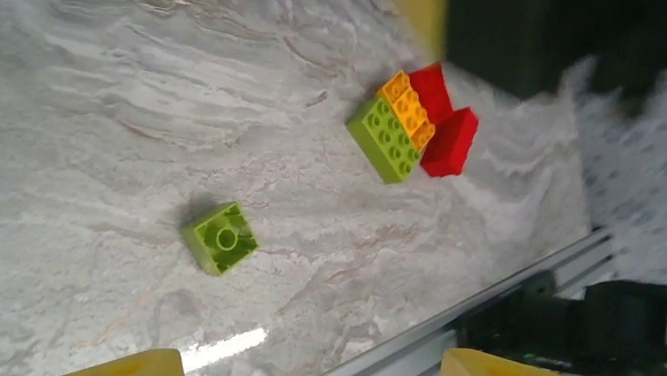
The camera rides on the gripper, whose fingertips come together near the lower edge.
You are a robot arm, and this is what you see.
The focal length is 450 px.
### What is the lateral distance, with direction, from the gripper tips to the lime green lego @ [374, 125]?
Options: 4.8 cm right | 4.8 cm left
4.8 cm right

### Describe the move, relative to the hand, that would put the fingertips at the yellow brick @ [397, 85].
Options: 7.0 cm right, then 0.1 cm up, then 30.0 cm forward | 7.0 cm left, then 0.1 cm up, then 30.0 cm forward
7.0 cm right, then 0.1 cm up, then 30.0 cm forward

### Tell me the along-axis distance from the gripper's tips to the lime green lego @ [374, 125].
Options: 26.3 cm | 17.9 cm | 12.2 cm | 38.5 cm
26.3 cm

